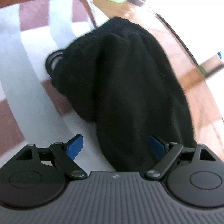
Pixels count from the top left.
### Is it the red-and-white checked cloth at (10, 86) or point (200, 55) that's farther from the camera?
[a] point (200, 55)
[b] the red-and-white checked cloth at (10, 86)
a

### Please tell me the depth of point (41, 121) as seen from the camera.
[a] 3.0 inches
[b] 6.0 inches
b

### Give me the depth of point (16, 104).
[a] 5.4 inches
[b] 23.2 inches
[c] 8.8 inches
[d] 14.2 inches
a

